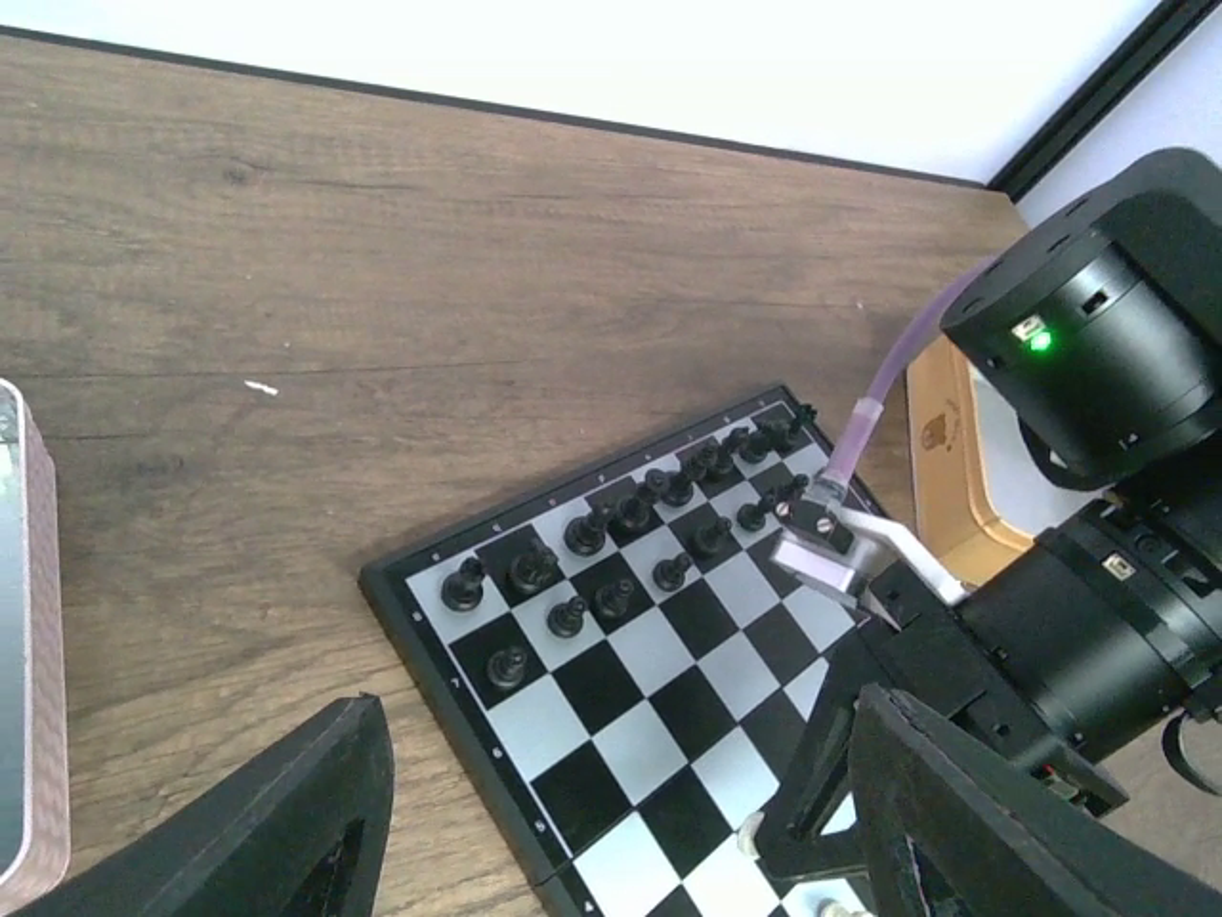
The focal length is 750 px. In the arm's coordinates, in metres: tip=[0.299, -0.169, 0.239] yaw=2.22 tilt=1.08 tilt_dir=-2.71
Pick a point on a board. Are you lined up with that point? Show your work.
Board: at (646, 730)
Spot straight below the gripper: (393, 893)
Gap right in the picture ≈ 0.094 m
Gap up in the picture ≈ 0.063 m
Picture right, in the arm's axes = (cos(yaw), sin(yaw)) = (cos(2.22), sin(2.22)) = (-0.605, 0.797)
Picture up, in the arm's axes = (-sin(yaw), cos(yaw)) = (-0.797, -0.605)
Move = gap right × picture right + gap up × picture up = 0.094 × (-0.605, 0.797) + 0.063 × (-0.797, -0.605) = (-0.107, 0.037) m
Target = tip + move = (0.299, -0.169) + (-0.107, 0.037) = (0.192, -0.132) m
Length of the move = √((-0.107)² + 0.037²) = 0.113 m
Lined up (within 0.02 m)? 0.113 ≥ 0.02, so no
